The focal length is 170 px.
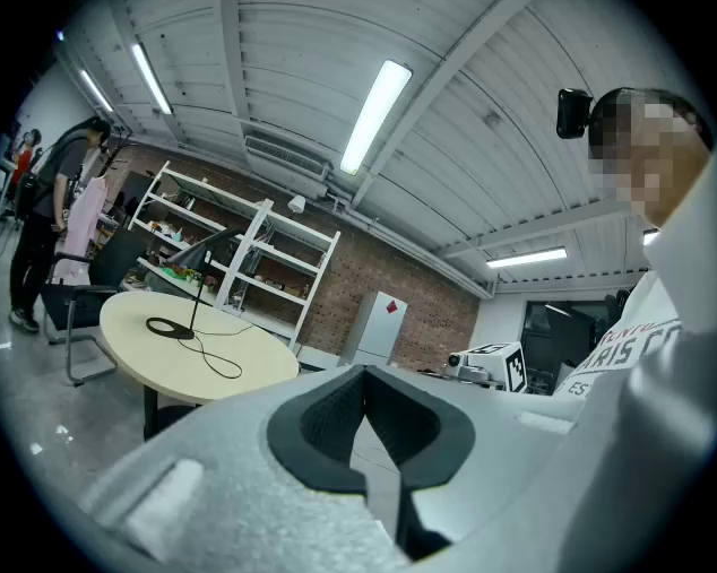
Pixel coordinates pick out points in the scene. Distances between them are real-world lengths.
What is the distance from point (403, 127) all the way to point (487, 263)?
221.8 centimetres

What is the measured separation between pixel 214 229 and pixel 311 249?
1558 millimetres

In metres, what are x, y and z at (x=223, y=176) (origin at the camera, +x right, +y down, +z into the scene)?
(-2.368, -1.905, 2.197)

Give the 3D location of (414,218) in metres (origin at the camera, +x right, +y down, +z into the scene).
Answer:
(0.898, -1.091, 2.551)

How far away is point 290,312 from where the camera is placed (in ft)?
8.209

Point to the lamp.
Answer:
(192, 253)

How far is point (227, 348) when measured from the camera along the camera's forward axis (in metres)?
0.654

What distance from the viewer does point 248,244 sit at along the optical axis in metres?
1.766

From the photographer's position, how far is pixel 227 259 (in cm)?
172.8

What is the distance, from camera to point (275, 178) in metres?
2.256

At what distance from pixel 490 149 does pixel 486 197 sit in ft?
2.022

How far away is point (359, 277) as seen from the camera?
9.306ft

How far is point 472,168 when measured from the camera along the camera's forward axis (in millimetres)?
1339

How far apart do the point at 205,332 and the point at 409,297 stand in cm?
296.8

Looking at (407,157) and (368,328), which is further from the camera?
(368,328)

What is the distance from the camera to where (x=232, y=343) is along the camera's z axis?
28.75 inches

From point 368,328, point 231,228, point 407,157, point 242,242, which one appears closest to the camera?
point 231,228

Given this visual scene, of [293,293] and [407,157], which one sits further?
[293,293]
